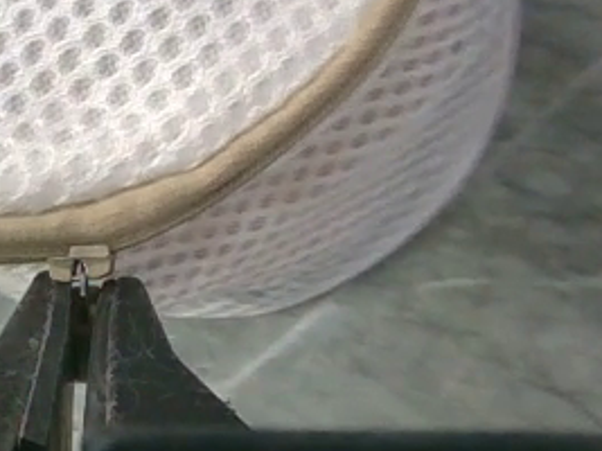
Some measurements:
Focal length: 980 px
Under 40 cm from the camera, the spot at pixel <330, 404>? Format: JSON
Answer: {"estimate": true}
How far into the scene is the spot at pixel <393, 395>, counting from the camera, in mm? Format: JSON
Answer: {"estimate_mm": 247}
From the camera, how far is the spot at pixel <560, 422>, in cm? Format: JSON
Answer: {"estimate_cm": 23.4}
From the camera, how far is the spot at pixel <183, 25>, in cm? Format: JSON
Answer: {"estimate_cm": 13.7}
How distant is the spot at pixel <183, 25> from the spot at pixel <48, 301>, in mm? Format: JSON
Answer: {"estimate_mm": 43}
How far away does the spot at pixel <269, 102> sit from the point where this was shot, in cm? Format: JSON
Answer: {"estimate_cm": 13.5}
